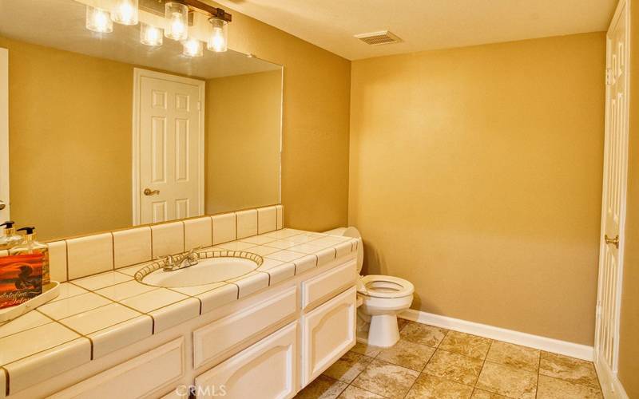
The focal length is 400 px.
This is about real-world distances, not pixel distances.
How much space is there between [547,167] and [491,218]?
50 centimetres

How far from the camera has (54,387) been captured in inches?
39.9

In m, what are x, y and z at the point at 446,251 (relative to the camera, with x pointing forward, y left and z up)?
(3.09, -0.98, -0.40)

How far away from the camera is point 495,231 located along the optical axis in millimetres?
2898

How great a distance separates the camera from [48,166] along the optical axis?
152cm

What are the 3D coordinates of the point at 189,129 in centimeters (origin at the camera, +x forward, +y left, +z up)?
(209, 67, 36)

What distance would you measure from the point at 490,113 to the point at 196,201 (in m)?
2.09

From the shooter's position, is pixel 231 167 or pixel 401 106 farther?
pixel 401 106

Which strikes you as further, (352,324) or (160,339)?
(352,324)

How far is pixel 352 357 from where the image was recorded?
8.78 ft

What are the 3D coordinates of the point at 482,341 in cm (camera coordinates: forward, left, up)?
(289, -117, -102)

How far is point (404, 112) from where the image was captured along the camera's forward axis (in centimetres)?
318

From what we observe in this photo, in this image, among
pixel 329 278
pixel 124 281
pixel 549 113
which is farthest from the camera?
pixel 549 113

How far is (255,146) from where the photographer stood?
8.26 ft

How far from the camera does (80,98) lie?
5.24ft

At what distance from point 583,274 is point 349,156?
1893 mm

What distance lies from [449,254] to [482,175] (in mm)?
647

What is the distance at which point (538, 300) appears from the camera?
110 inches

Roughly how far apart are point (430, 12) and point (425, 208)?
4.72 ft

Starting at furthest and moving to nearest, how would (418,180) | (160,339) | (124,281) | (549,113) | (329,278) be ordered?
(418,180) > (549,113) > (329,278) > (124,281) > (160,339)

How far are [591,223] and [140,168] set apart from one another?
2.69 meters

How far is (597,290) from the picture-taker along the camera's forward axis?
2586 mm

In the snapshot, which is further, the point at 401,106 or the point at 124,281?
the point at 401,106
